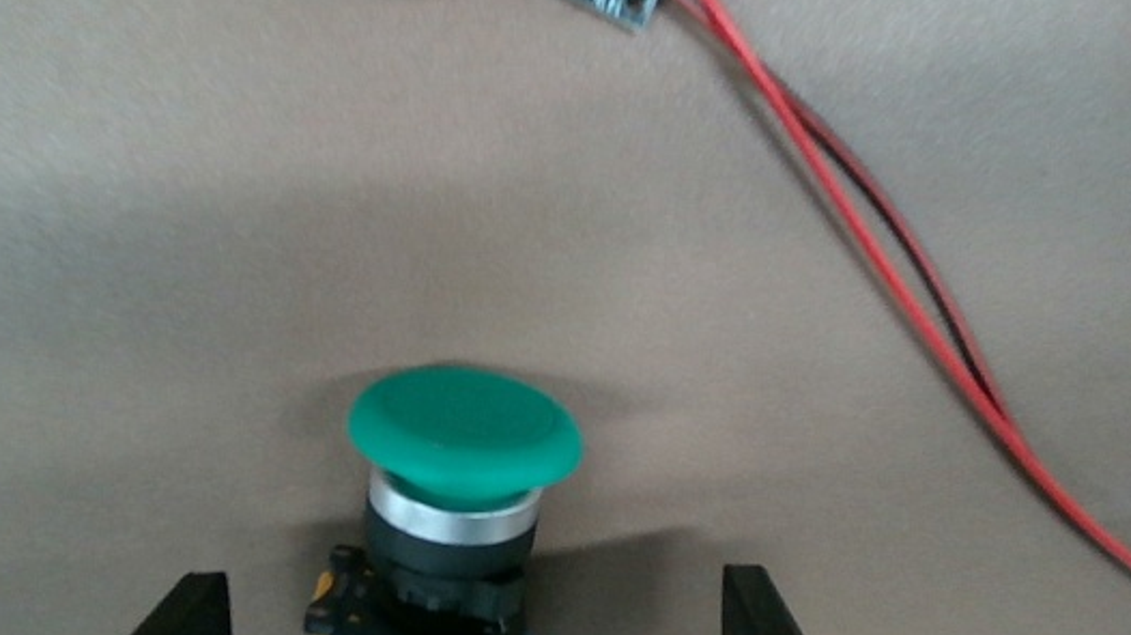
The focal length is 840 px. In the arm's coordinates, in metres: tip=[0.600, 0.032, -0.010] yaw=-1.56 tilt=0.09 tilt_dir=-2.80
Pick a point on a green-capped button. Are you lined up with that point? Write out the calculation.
Green-capped button: at (467, 435)
Spot straight below the gripper: (481, 587)
Offset right in the picture: about -0.001 m
Offset up in the picture: about 0.041 m
Picture right, in the arm's axes = (cos(yaw), sin(yaw)) = (cos(-1.56), sin(-1.56)) = (0.011, -1.000)
Picture up, in the arm's axes = (-sin(yaw), cos(yaw)) = (1.000, 0.011)
Move = offset right * picture right + offset up * picture up = -0.001 * (0.011, -1.000) + 0.041 * (1.000, 0.011) = (0.041, 0.001) m
Target = tip + move = (0.600, 0.032) + (0.041, 0.001) = (0.641, 0.033) m
Length of the move = sqrt(0.041^2 + 0.001^2) = 0.041 m
Lined up (within 0.02 m)? 0.041 >= 0.02, so no
